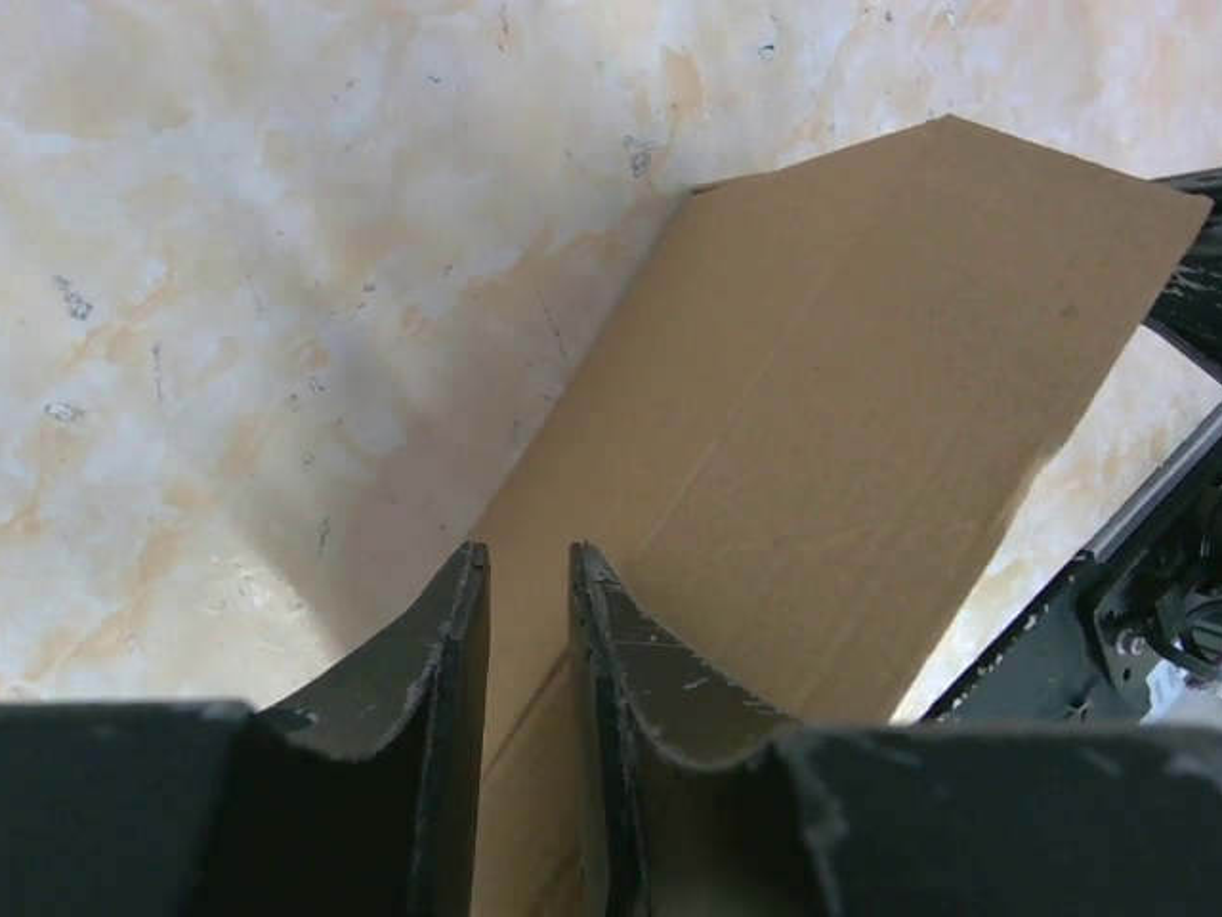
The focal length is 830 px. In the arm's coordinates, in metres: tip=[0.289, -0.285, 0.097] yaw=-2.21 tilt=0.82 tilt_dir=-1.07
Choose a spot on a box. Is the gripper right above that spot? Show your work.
Box: pixel (881, 310)
Spot straight below the gripper: (399, 487)
Gap right in the picture ≈ 0.065 m
Gap up in the picture ≈ 0.046 m
Picture right, in the arm's axes = (cos(yaw), sin(yaw)) = (cos(-2.21), sin(-2.21)) = (-0.597, -0.803)
Picture up, in the arm's axes = (-sin(yaw), cos(yaw)) = (0.803, -0.597)
Move = gap right × picture right + gap up × picture up = 0.065 × (-0.597, -0.803) + 0.046 × (0.803, -0.597) = (-0.002, -0.080) m
Target = tip + move = (0.289, -0.285) + (-0.002, -0.080) = (0.287, -0.365) m
Distance to move = √((-0.002)² + (-0.080)²) = 0.080 m
Lined up (within 0.02 m)? 0.080 ≥ 0.02, so no
